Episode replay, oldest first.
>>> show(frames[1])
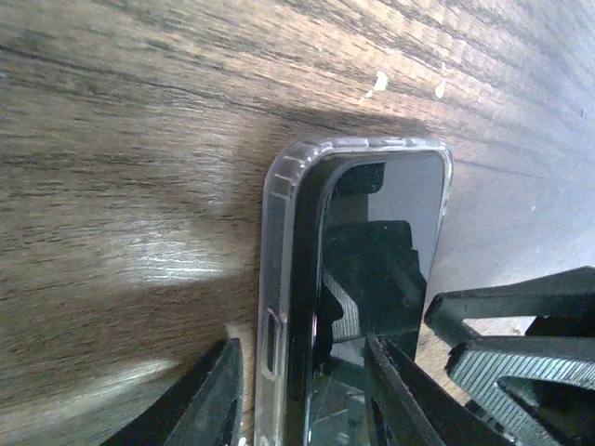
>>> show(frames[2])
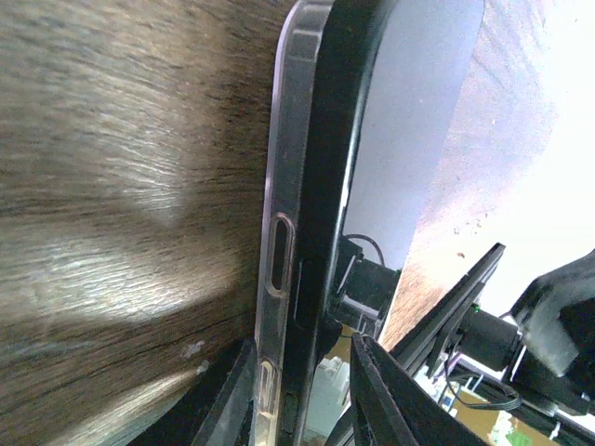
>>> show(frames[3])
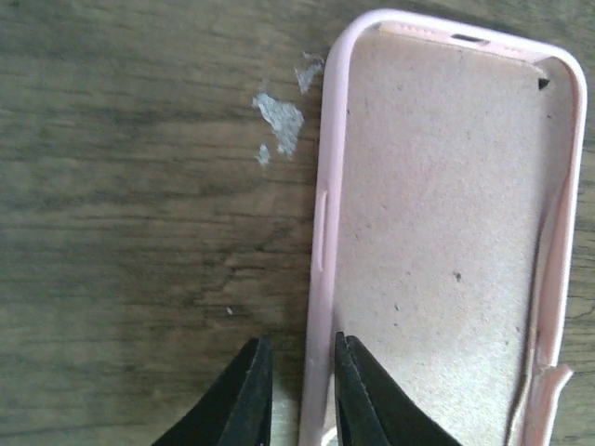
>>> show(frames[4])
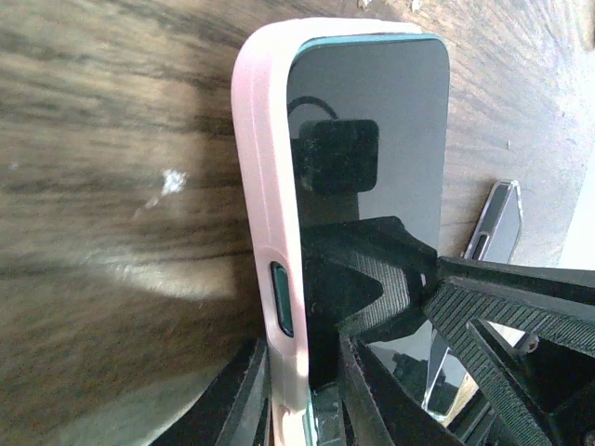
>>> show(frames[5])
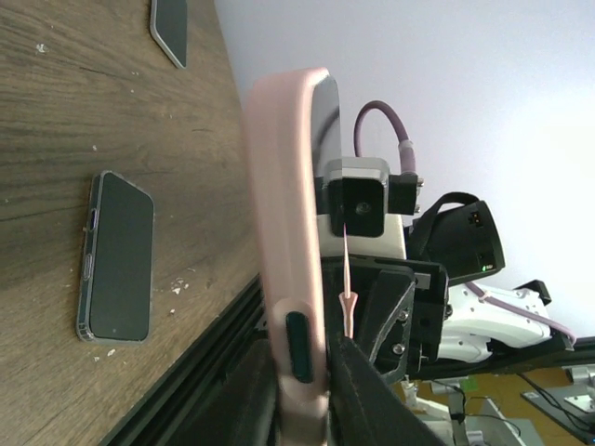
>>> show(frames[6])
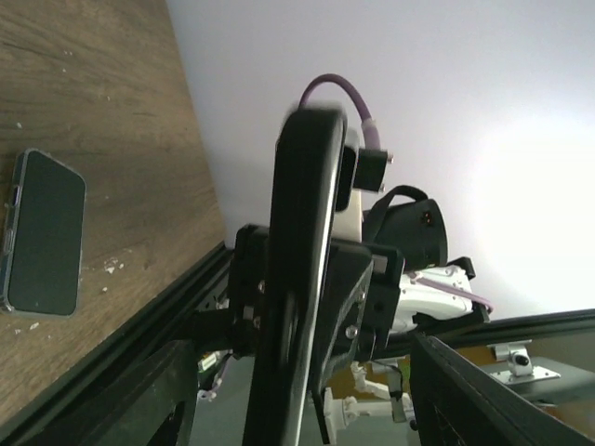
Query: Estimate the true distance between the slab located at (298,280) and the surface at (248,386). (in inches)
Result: 29.6in.
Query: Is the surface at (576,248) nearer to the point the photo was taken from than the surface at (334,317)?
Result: No.
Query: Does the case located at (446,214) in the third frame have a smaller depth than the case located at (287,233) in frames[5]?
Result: No.
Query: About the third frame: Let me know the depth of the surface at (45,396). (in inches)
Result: 3.4in.
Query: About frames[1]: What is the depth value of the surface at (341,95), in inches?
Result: 3.7in.
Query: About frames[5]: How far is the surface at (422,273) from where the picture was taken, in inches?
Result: 9.0in.
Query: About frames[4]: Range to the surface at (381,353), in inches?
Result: 4.7in.
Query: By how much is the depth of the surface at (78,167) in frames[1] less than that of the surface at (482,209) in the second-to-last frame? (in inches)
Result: 9.1in.
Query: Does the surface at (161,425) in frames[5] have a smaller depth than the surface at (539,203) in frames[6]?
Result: Yes.
